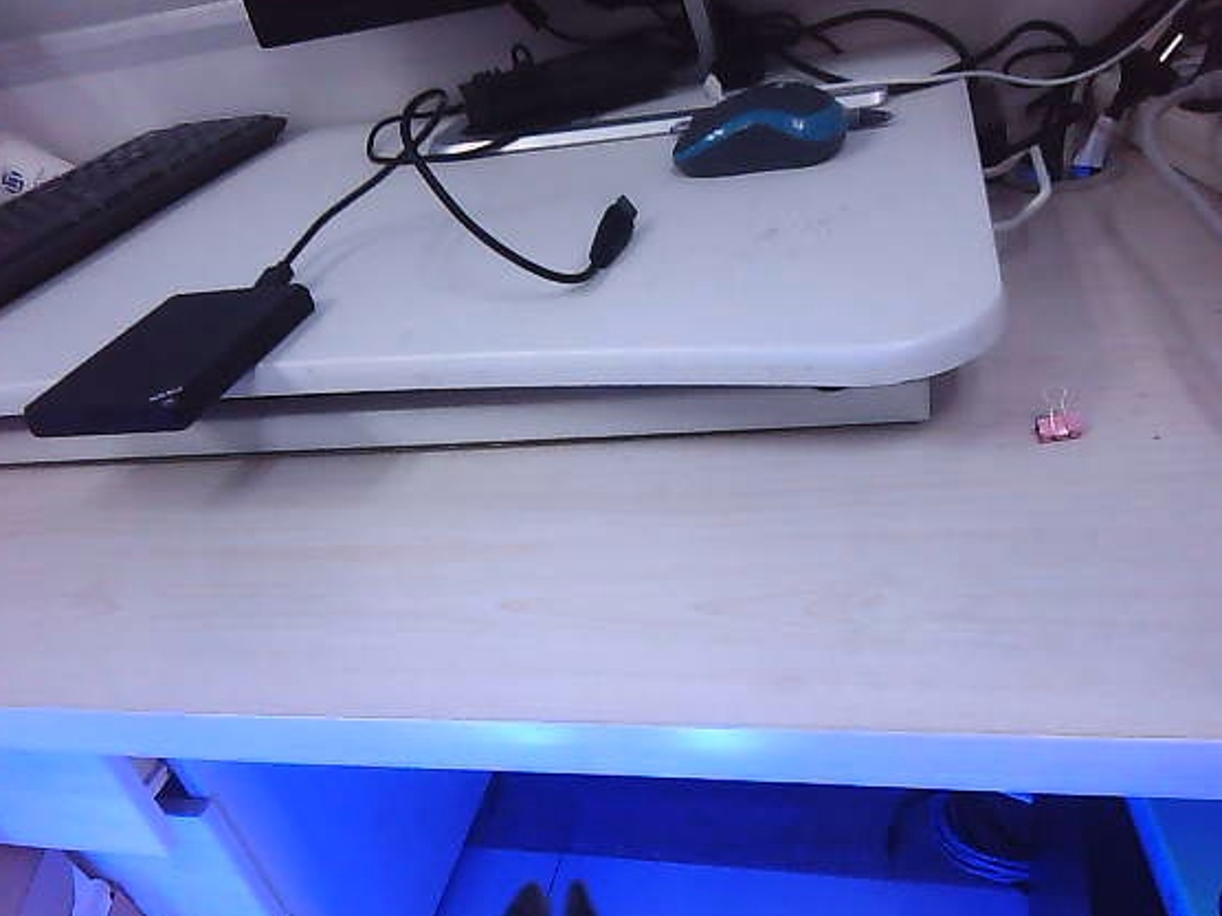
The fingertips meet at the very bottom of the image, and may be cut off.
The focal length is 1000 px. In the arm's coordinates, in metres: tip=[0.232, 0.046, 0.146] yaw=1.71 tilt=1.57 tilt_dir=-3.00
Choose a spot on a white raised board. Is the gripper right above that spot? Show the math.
White raised board: at (818, 291)
Going straight down, the gripper lands: below the picture
Error right in the picture ≈ 0.057 m
Error up in the picture ≈ 0.336 m
Picture right, in the arm's axes = (cos(yaw), sin(yaw)) = (cos(1.71), sin(1.71)) = (-0.139, 0.990)
Picture up, in the arm's axes = (-sin(yaw), cos(yaw)) = (-0.990, -0.139)
Move = error right × picture right + error up × picture up = 0.057 × (-0.139, 0.990) + 0.336 × (-0.990, -0.139) = (-0.341, 0.010) m
Goal = tip + move = (0.232, 0.046) + (-0.341, 0.010) = (-0.109, 0.056) m
Distance to move = √((-0.341)² + 0.010²) = 0.341 m
Lined up (within 0.02 m)? 0.341 ≥ 0.02, so no
